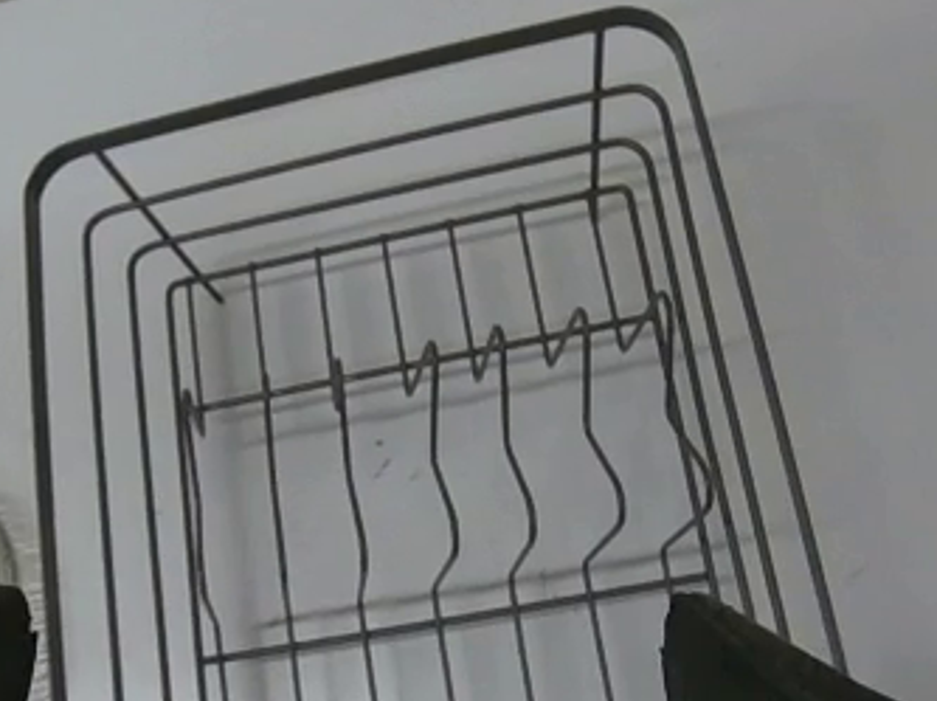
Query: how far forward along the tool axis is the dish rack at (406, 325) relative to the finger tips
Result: 28.9 centimeters
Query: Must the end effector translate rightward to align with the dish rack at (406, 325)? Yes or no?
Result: Yes
